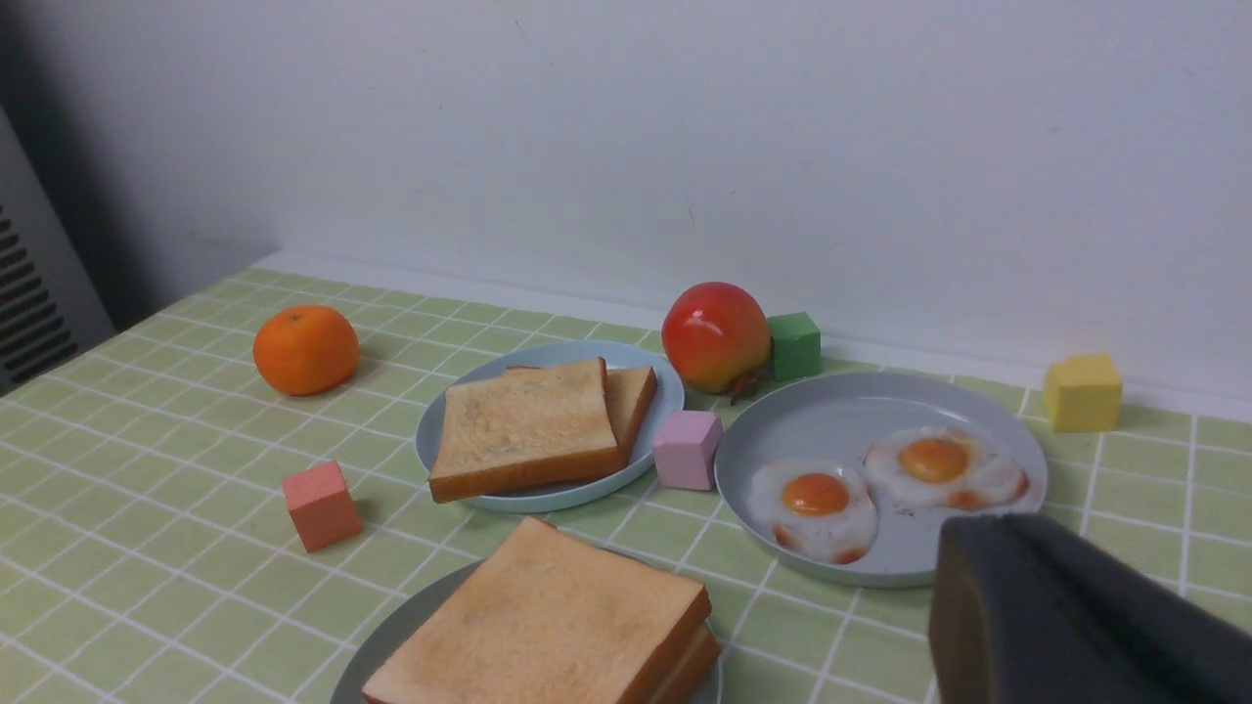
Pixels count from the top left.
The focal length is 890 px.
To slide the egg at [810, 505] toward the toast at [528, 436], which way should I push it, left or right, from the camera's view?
left
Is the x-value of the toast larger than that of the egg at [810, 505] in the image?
no
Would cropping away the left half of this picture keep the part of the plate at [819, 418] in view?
yes
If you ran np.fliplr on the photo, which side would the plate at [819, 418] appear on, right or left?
left
